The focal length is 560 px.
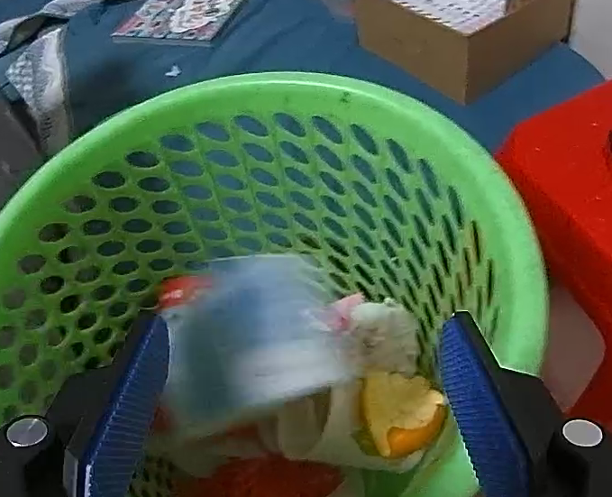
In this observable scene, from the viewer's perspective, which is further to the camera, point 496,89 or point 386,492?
point 496,89

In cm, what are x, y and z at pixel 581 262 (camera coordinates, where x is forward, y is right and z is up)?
(44.3, 24.0, -1.7)

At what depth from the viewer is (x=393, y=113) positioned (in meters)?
0.280

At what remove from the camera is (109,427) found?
0.279ft

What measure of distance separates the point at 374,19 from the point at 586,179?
0.389m

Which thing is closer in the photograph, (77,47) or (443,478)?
(443,478)

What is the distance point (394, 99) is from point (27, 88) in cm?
85.4

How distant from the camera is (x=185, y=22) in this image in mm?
883

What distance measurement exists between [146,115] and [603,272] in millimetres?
375

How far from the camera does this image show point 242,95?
12.23 inches

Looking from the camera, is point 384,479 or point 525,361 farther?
point 384,479

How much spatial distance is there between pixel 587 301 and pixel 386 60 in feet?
1.473

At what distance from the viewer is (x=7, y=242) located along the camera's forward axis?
264 millimetres

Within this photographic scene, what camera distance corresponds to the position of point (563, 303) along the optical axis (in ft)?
1.587

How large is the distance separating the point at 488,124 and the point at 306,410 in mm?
463

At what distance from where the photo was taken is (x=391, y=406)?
1.041ft

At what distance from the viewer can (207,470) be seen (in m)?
0.346

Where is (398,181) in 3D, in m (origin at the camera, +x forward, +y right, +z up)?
(0.306, 0.052, 0.037)

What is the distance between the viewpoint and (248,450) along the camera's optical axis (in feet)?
1.120

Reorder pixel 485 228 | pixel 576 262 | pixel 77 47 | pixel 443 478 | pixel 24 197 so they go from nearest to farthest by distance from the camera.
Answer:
pixel 443 478 → pixel 485 228 → pixel 24 197 → pixel 576 262 → pixel 77 47

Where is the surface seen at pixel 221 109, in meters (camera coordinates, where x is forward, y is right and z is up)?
(0.316, -0.050, 0.081)

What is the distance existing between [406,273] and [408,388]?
73mm

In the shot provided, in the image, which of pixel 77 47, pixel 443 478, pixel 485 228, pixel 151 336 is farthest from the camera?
pixel 77 47
